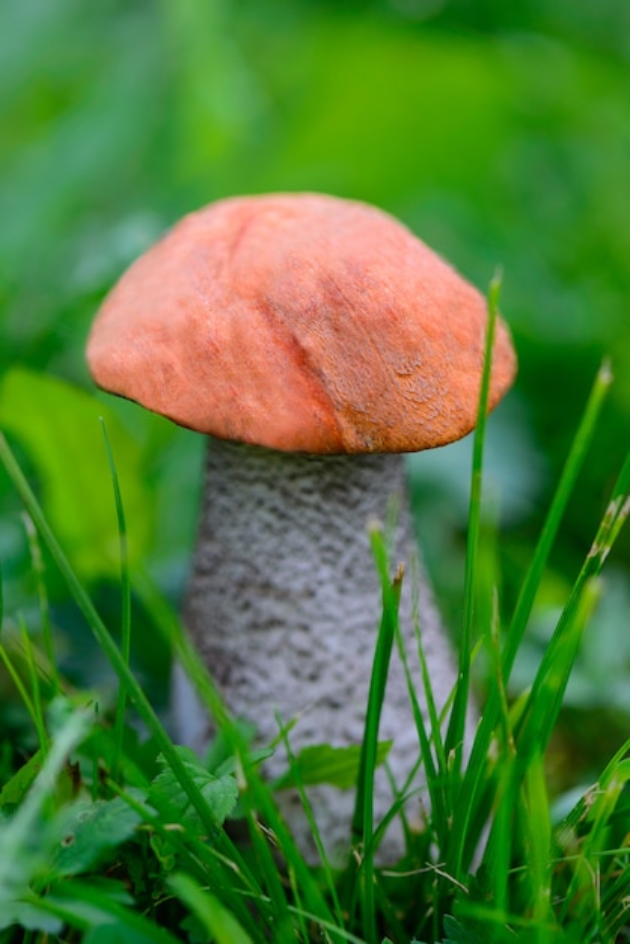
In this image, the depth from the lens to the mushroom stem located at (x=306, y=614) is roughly 307 millimetres.
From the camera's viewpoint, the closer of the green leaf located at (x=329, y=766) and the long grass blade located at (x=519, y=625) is the long grass blade.
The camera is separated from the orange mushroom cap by 274 millimetres.
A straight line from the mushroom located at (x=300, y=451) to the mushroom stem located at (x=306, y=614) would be 46 millimetres long.
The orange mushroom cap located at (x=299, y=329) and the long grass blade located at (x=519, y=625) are 69 millimetres apart.
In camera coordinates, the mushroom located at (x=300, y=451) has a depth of 274 millimetres.
